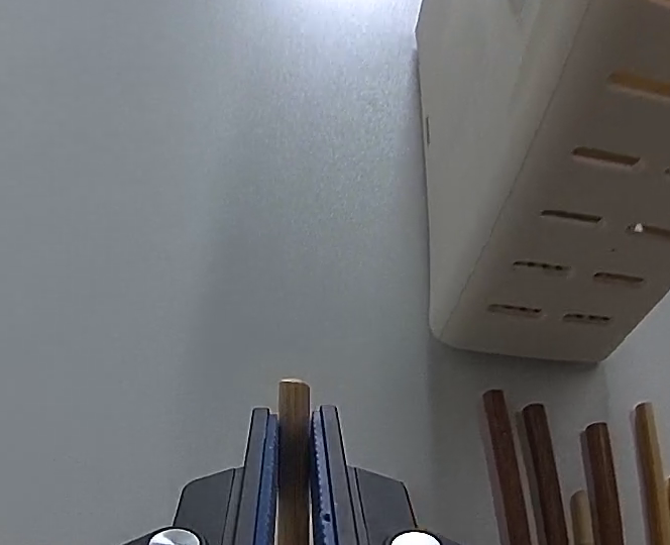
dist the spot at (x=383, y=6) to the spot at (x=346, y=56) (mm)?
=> 64 millimetres
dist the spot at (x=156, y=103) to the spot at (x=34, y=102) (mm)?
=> 65 millimetres
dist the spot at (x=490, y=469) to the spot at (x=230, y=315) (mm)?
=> 110 millimetres
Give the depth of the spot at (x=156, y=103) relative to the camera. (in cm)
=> 28.7 centimetres
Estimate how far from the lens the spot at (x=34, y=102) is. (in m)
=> 0.280 metres
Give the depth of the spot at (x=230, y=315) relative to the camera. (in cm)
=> 22.7 centimetres
